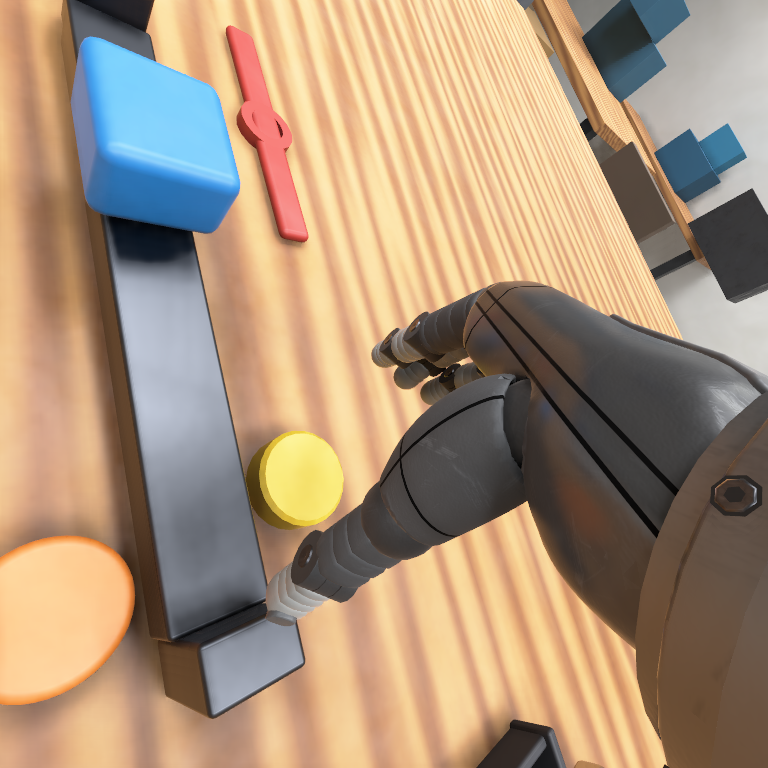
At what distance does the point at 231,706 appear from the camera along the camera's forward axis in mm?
123

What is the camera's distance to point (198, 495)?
0.16 m

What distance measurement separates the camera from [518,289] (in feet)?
0.33

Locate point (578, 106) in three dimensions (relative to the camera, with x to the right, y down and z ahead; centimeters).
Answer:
(146.3, -208.7, 323.7)

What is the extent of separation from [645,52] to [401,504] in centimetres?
280.1

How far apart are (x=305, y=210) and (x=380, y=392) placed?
0.13 metres

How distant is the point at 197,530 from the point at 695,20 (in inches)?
157.81

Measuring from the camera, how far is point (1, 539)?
0.14m

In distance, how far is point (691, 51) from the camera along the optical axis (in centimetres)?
272.7

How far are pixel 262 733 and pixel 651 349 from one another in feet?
0.62

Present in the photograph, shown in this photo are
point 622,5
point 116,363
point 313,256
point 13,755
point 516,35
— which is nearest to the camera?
point 13,755

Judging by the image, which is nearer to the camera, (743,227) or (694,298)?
(743,227)

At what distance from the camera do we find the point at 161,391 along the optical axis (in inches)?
6.34

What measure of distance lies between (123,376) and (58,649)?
86mm

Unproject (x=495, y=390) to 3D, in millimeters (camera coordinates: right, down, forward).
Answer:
(20, 1, 78)

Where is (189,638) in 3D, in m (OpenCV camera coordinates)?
(-0.061, 0.080, 0.135)

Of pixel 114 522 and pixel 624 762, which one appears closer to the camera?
pixel 114 522

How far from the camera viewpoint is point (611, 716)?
30.0 cm

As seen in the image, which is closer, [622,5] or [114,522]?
[114,522]

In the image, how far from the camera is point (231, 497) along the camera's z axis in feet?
0.54

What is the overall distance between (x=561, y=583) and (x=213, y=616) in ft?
0.87

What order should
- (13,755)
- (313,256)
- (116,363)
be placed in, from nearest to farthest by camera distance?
(13,755), (116,363), (313,256)

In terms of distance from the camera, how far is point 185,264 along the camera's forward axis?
187mm
